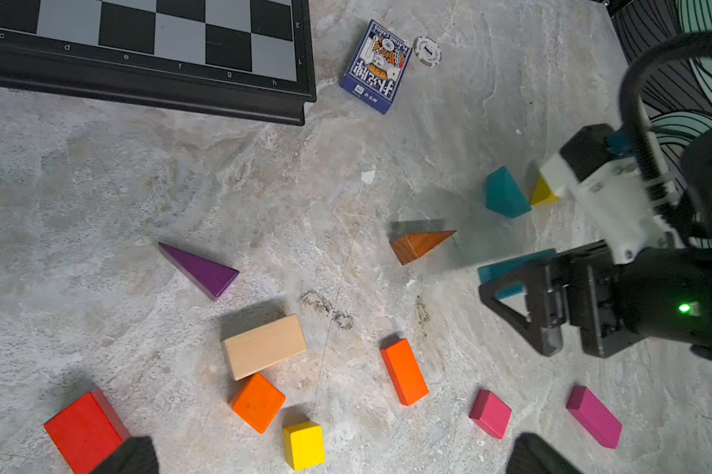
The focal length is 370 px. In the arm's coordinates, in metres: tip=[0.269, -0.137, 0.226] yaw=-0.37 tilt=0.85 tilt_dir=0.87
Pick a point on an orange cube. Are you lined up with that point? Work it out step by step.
Orange cube: pixel (257, 402)
Going straight down, the gripper lands at: (239, 400)
Offset right in the image ≈ 0.013 m
Offset up in the image ≈ -0.001 m
Image right, in the arm's axes = (cos(yaw), sin(yaw)) = (cos(-0.37), sin(-0.37)) = (0.932, -0.362)
Image up, in the arm's axes = (-sin(yaw), cos(yaw)) = (0.362, 0.932)
Move = offset right × image right + offset up × image up = 0.013 × (0.932, -0.362) + (-0.001) × (0.362, 0.932) = (0.012, -0.006) m
Target = tip + move = (0.269, -0.137) + (0.012, -0.006) = (0.281, -0.143) m
Length of the move = √(0.012² + (-0.006)²) = 0.013 m
Lined up (within 0.02 m)? 0.013 < 0.02, so yes
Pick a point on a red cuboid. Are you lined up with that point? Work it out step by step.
Red cuboid: pixel (85, 431)
Going straight down, the gripper lands at: (239, 400)
Offset right in the image ≈ -0.092 m
Offset up in the image ≈ -0.014 m
Image right, in the arm's axes = (cos(yaw), sin(yaw)) = (cos(-0.37), sin(-0.37)) = (0.932, -0.362)
Image up, in the arm's axes = (-sin(yaw), cos(yaw)) = (0.362, 0.932)
Move = offset right × image right + offset up × image up = -0.092 × (0.932, -0.362) + (-0.014) × (0.362, 0.932) = (-0.091, 0.020) m
Target = tip + move = (0.269, -0.137) + (-0.091, 0.020) = (0.178, -0.117) m
Length of the move = √((-0.091)² + 0.020²) = 0.093 m
Lined up (within 0.02 m)? 0.093 ≥ 0.02, so no
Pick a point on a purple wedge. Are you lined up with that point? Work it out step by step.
Purple wedge: pixel (202, 269)
Going straight down, the gripper lands at: (239, 400)
Offset right in the image ≈ -0.033 m
Offset up in the image ≈ 0.087 m
Image right, in the arm's axes = (cos(yaw), sin(yaw)) = (cos(-0.37), sin(-0.37)) = (0.932, -0.362)
Image up, in the arm's axes = (-sin(yaw), cos(yaw)) = (0.362, 0.932)
Move = offset right × image right + offset up × image up = -0.033 × (0.932, -0.362) + 0.087 × (0.362, 0.932) = (0.001, 0.093) m
Target = tip + move = (0.269, -0.137) + (0.001, 0.093) = (0.270, -0.044) m
Length of the move = √(0.001² + 0.093²) = 0.093 m
Lined up (within 0.02 m)? 0.093 ≥ 0.02, so no
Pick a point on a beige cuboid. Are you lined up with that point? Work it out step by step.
Beige cuboid: pixel (264, 345)
Going straight down, the gripper lands at: (239, 400)
Offset right in the image ≈ 0.016 m
Offset up in the image ≈ 0.035 m
Image right, in the arm's axes = (cos(yaw), sin(yaw)) = (cos(-0.37), sin(-0.37)) = (0.932, -0.362)
Image up, in the arm's axes = (-sin(yaw), cos(yaw)) = (0.362, 0.932)
Move = offset right × image right + offset up × image up = 0.016 × (0.932, -0.362) + 0.035 × (0.362, 0.932) = (0.028, 0.027) m
Target = tip + move = (0.269, -0.137) + (0.028, 0.027) = (0.297, -0.110) m
Length of the move = √(0.028² + 0.027²) = 0.039 m
Lined up (within 0.02 m)? 0.039 ≥ 0.02, so no
